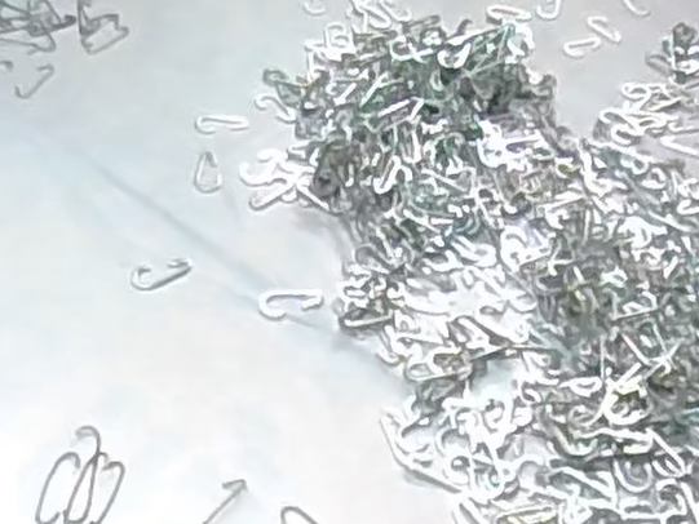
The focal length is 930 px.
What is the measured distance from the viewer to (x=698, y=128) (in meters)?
0.709

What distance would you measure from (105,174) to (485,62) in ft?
0.931

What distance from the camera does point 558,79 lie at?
0.738m

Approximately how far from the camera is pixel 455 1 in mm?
804

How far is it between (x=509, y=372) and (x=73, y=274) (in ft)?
0.864

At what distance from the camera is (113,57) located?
2.341 ft

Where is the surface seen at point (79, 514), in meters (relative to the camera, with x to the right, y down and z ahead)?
(-0.132, 0.123, 0.451)

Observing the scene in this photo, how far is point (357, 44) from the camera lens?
742 mm

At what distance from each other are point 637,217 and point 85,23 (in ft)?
1.467

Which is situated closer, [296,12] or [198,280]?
[198,280]

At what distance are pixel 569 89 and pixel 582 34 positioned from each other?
0.285ft

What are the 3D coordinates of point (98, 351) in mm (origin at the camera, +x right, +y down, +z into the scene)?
(-139, 50, 515)

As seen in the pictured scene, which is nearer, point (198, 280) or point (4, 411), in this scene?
point (4, 411)

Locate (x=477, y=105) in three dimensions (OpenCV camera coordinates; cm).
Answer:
(9.2, -11.3, 67.6)

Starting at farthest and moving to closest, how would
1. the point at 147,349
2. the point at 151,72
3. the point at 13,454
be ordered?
the point at 151,72
the point at 147,349
the point at 13,454

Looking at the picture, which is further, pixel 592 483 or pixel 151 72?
pixel 151 72

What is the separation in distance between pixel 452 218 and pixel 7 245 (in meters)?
0.279

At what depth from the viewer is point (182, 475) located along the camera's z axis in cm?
46.8

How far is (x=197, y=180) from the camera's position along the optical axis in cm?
62.5

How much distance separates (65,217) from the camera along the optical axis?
1.924ft

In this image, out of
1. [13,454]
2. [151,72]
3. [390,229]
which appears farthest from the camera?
[151,72]

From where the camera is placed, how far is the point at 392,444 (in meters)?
0.493

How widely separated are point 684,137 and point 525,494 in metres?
0.345
